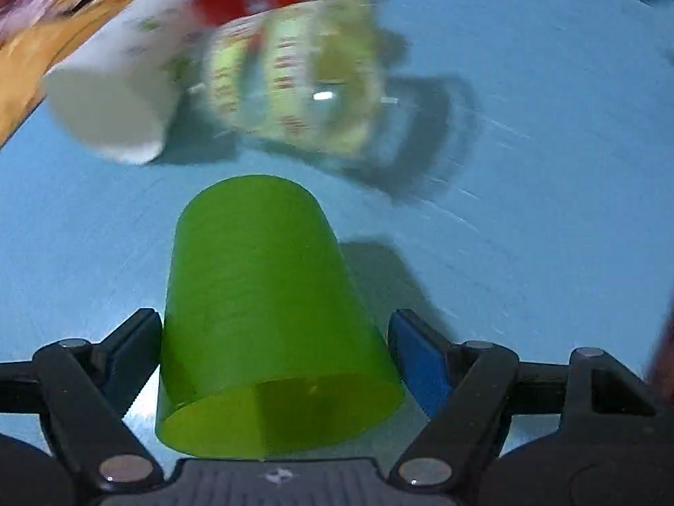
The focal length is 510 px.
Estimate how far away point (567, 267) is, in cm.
17.4
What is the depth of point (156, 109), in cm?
23.4
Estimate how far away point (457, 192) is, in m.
0.205
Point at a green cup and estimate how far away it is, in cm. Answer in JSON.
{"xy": [275, 360], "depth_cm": 11.8}
